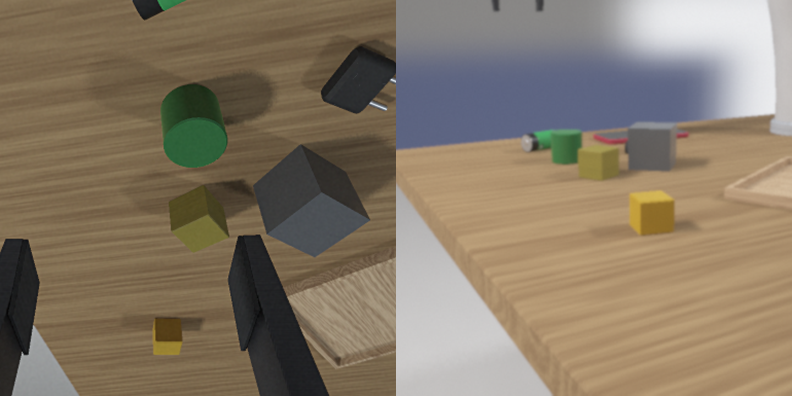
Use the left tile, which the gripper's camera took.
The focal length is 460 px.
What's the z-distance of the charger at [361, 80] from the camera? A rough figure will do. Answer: 0.30 meters
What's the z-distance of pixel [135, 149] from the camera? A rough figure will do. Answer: 0.34 meters
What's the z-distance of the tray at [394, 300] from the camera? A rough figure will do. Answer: 0.51 meters
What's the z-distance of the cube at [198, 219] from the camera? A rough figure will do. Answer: 0.35 meters
